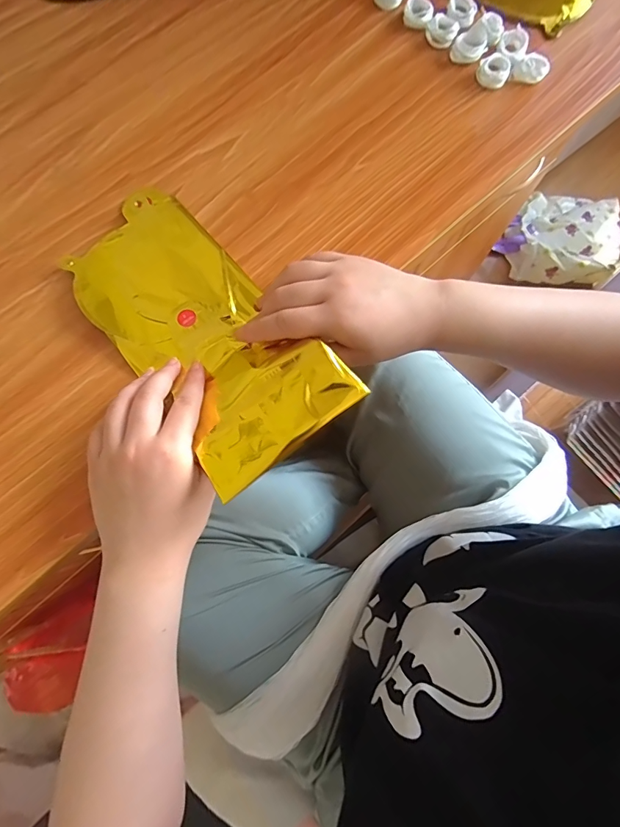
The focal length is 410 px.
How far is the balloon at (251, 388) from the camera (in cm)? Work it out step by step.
Endpoints: (122, 205), (305, 442)
Real span ~ 23.8 cm
Span in the image = sqrt((305 - 122)**2 + (442 - 205)**2) = 299 px
Distance from the camera = focal length * real span / span in the image = 410 * 23.8 / 299 = 32.6 cm
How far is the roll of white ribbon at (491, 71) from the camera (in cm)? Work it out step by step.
Endpoints: (494, 52), (494, 90)
Real span ~ 3.6 cm
Span in the image = 90 - 52 = 38 px
Distance from the camera = focal length * real span / span in the image = 410 * 3.6 / 38 = 38.8 cm
